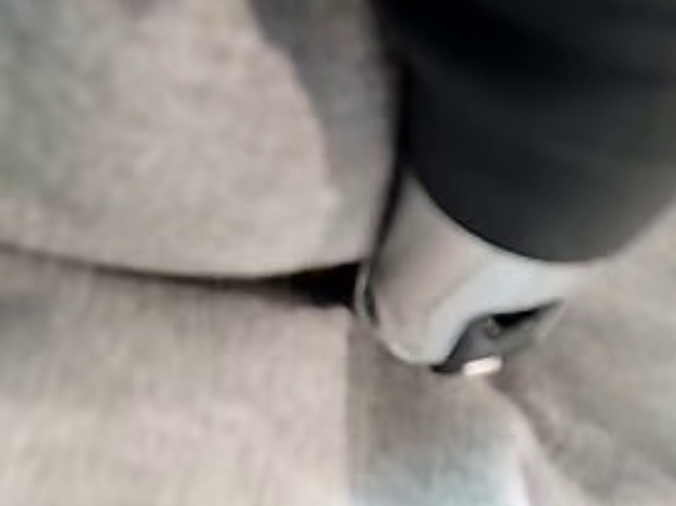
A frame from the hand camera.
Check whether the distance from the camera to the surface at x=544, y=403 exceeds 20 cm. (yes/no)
No.
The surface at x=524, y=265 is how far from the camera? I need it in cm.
Around 7.7 cm.
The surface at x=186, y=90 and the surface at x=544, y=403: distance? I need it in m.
Around 0.068 m.
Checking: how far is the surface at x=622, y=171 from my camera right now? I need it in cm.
Around 6.8 cm.
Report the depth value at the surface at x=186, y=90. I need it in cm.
Around 6.7 cm.
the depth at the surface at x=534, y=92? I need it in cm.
Around 6.2 cm.
